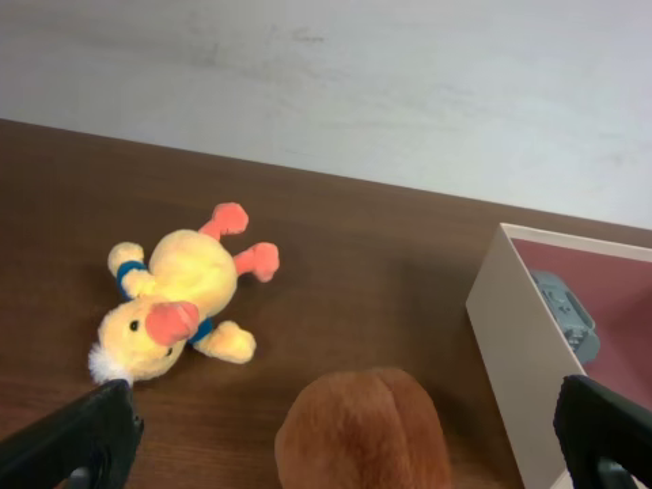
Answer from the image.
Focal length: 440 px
Along where the gripper points, the separation between its tips and the brown plush at <360, 439> is 62 mm.
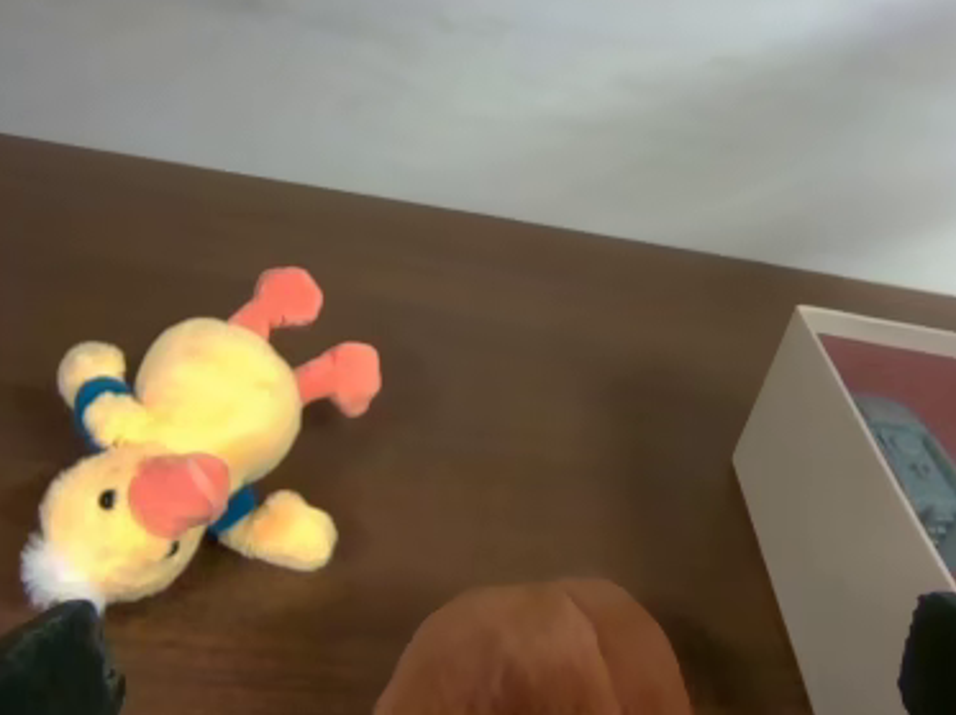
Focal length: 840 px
Along where the gripper points, the separation between its tips and the brown plush at <534, 708> is 63 mm.
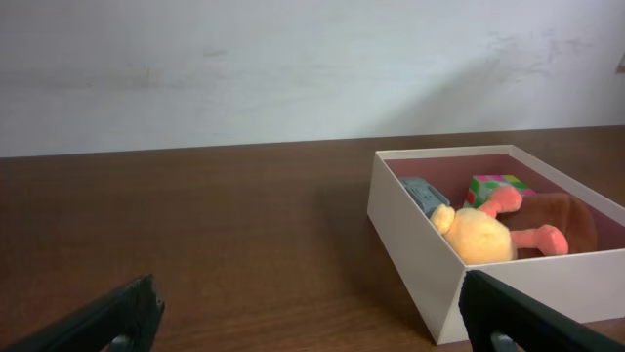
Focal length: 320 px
Along where the gripper points, the separation between its tips and the brown plush at <557, 209> is 185 mm.
